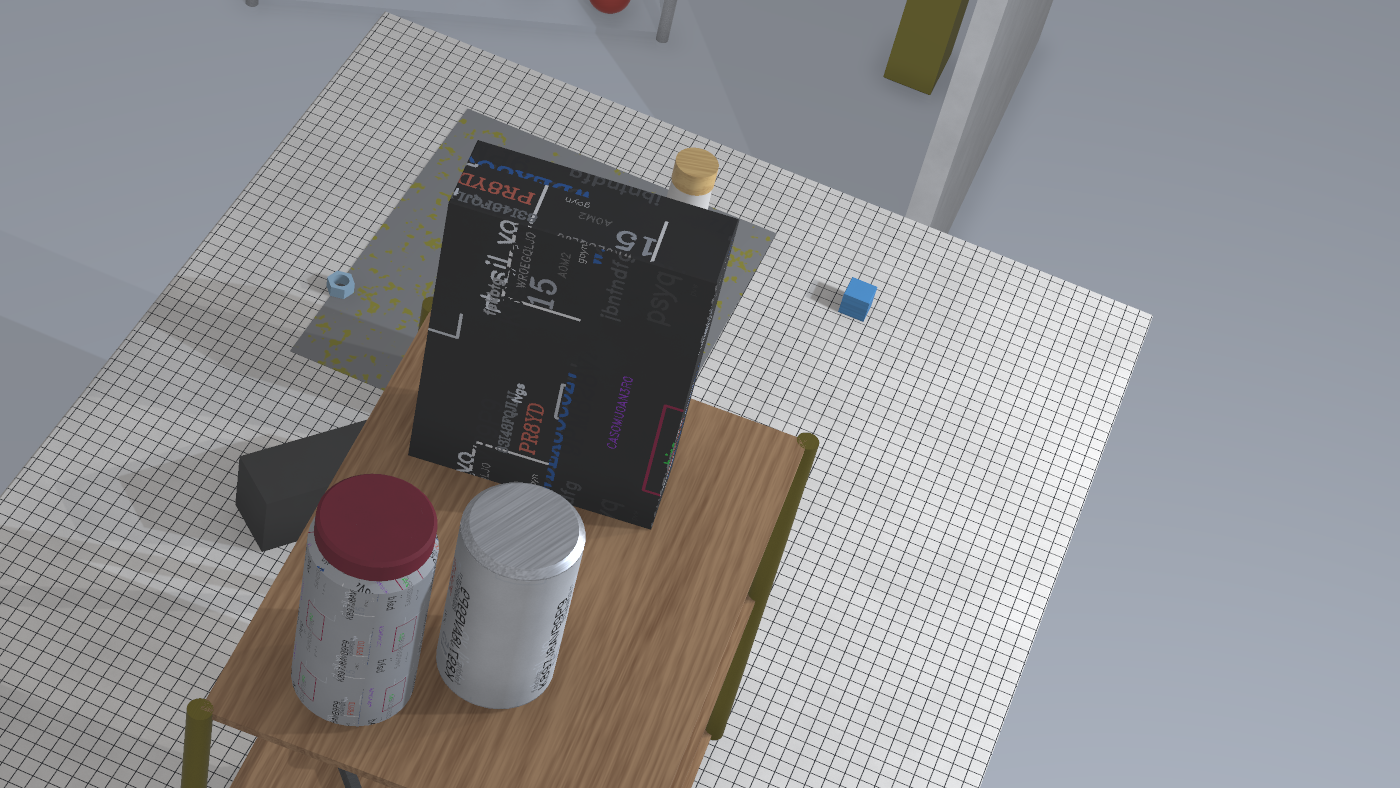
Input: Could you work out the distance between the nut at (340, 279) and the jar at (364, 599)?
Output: About 0.77 meters apart.
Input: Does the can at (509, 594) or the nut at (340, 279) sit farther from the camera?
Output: That's the nut.
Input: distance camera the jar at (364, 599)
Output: I'd say 1.33 meters.
